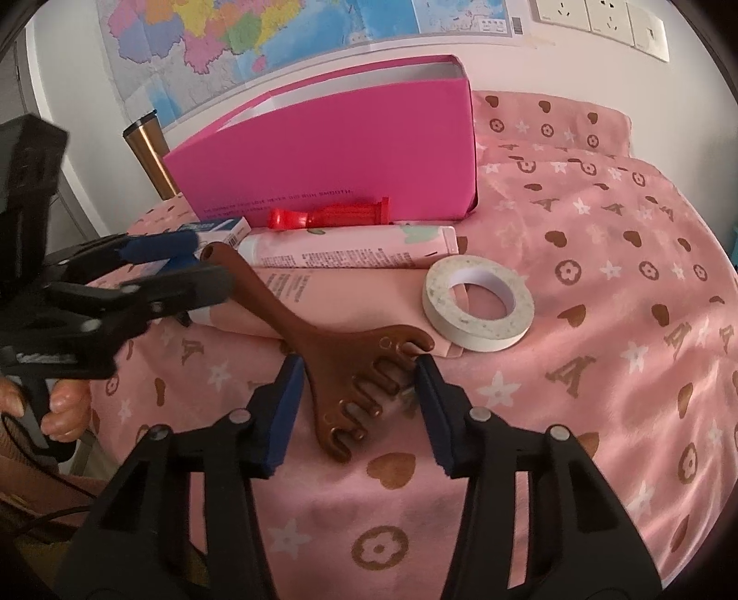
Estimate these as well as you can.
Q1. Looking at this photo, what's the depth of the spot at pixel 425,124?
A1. 14.9 cm

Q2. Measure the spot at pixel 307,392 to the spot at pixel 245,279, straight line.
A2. 6.6 cm

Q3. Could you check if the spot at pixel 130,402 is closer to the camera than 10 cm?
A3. no

